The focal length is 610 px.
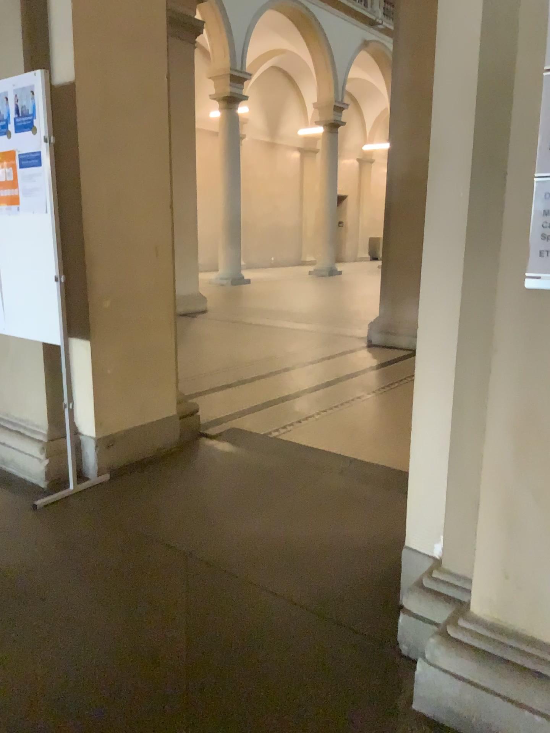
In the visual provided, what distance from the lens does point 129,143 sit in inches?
121

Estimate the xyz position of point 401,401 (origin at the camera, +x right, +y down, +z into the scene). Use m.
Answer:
(0.94, 0.31, 4.52)

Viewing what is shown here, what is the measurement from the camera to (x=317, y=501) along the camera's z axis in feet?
9.68

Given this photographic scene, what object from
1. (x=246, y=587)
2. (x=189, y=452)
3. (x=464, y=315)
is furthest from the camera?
(x=189, y=452)

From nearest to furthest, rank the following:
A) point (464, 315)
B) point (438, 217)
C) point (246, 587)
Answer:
point (464, 315), point (438, 217), point (246, 587)

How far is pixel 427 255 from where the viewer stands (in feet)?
6.52

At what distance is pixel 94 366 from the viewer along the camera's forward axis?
10.1ft

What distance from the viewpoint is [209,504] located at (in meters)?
2.92

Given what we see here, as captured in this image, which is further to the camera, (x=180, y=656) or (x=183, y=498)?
(x=183, y=498)

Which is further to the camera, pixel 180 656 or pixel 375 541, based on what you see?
pixel 375 541

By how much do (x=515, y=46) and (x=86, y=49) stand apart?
214 centimetres

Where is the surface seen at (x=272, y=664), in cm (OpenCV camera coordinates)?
(-1, 92, 183)

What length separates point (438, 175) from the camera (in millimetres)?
1907

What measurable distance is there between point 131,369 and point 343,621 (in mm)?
1796

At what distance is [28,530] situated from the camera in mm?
2633

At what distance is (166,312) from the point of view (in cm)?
339

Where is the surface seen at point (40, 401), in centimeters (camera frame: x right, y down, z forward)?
(-122, 22, 320)

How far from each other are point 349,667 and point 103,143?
250cm

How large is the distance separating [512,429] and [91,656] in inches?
55.3

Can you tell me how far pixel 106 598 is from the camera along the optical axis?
2.14m

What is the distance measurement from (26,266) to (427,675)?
248cm

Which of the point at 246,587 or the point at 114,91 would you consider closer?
the point at 246,587

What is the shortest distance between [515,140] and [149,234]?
7.41 feet
